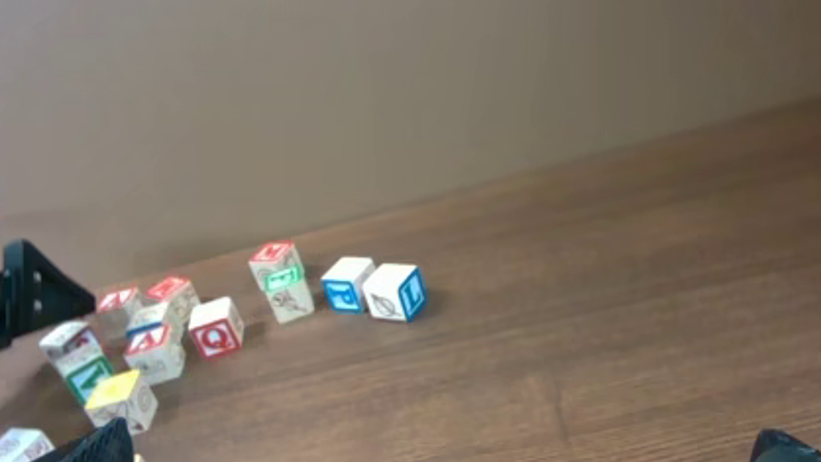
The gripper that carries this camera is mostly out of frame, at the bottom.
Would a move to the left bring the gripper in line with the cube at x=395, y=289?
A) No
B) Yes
B
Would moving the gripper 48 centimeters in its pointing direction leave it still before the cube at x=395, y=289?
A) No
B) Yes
A
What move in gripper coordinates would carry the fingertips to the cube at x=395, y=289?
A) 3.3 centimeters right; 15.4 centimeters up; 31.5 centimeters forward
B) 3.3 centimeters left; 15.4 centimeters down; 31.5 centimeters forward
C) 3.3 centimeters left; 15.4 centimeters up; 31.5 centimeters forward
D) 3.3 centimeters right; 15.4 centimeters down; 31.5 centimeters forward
B
